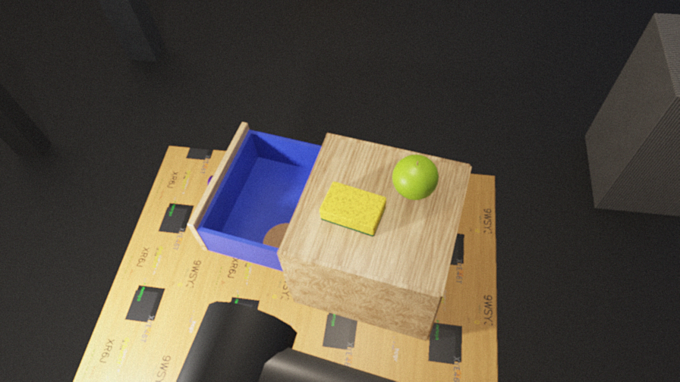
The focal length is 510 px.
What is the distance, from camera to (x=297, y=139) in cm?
236.1

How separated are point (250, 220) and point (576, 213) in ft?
5.05

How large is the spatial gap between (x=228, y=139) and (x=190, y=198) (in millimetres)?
1175

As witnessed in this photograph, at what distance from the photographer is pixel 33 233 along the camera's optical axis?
2.16 metres

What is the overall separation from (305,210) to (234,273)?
30.1 cm

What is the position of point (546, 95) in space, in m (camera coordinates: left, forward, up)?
(-0.980, 2.430, 0.451)

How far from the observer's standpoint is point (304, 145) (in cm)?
104.6

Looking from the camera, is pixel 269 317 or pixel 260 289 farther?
pixel 260 289

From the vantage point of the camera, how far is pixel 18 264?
2080 mm

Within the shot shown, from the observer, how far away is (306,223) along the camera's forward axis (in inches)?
36.01

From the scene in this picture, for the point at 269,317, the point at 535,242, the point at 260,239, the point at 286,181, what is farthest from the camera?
the point at 535,242

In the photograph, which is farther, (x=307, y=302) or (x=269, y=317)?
(x=307, y=302)

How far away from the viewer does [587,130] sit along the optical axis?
2.31 metres

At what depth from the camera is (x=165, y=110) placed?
2496 millimetres

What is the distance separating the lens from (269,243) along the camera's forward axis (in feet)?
3.34

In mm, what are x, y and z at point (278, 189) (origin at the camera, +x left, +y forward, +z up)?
(132, 1091, 2)

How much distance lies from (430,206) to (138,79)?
2156 mm

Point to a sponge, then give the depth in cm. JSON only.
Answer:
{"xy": [353, 208], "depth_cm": 88.6}
